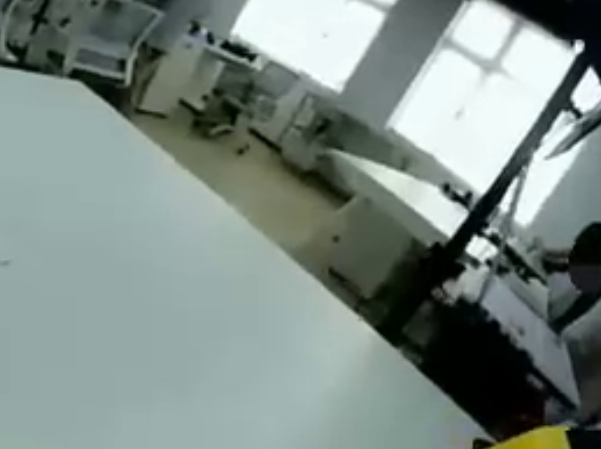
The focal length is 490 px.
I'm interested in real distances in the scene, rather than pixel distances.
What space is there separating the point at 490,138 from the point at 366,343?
4.407 meters

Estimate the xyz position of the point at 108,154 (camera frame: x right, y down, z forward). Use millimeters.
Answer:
(-297, -115, 726)

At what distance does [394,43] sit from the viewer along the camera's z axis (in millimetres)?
4907

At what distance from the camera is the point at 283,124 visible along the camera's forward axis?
4.987 m

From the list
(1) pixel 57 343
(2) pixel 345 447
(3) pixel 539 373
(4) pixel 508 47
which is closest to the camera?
(1) pixel 57 343

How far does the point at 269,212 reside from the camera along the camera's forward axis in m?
3.562

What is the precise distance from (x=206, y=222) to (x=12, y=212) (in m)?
0.304

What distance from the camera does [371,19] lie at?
4.994 meters

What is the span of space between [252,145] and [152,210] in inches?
178.72

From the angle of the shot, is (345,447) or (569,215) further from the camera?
(569,215)

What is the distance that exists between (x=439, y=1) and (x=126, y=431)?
531.6cm

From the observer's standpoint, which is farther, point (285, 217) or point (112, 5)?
point (285, 217)

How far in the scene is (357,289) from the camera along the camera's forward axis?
3.258 meters

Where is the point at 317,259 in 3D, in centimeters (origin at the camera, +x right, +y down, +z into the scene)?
(11.7, 23.1, 329.0)

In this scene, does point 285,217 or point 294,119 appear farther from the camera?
point 294,119

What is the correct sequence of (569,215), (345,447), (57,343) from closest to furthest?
(57,343) < (345,447) < (569,215)

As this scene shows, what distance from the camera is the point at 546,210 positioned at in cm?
417.7

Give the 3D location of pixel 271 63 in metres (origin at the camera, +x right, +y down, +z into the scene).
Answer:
(-0.279, -1.680, 4.956)

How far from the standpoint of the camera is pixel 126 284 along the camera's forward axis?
1.516 ft

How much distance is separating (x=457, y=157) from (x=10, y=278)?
473.7 centimetres

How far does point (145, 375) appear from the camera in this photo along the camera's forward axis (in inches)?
14.43

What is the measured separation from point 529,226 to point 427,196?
1.922 m

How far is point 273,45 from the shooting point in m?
5.411
